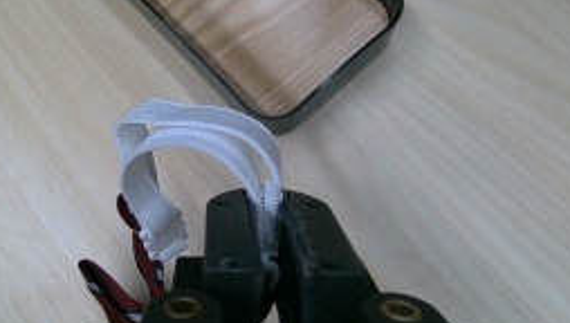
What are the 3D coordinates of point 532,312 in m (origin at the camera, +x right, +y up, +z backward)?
(0.118, -0.073, -0.248)

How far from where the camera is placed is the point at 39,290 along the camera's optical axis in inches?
9.65

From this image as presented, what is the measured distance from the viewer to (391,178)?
265 mm

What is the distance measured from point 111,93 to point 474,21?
0.206m

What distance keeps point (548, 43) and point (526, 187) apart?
0.079m

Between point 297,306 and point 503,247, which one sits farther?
point 503,247

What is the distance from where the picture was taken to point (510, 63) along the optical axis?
28.1 cm

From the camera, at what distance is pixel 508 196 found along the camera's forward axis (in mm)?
263

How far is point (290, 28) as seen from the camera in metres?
0.276

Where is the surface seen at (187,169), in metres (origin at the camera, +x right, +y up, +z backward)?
(-0.054, -0.004, -0.264)

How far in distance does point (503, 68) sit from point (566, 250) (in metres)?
0.098

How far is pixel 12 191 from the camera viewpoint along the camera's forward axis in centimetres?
25.9

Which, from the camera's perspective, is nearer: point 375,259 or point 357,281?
point 357,281

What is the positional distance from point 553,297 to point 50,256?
0.256 m

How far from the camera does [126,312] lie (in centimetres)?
23.5

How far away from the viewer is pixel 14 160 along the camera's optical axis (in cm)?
26.4

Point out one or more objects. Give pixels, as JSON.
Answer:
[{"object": "white strap", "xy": [189, 142]}]

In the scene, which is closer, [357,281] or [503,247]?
[357,281]
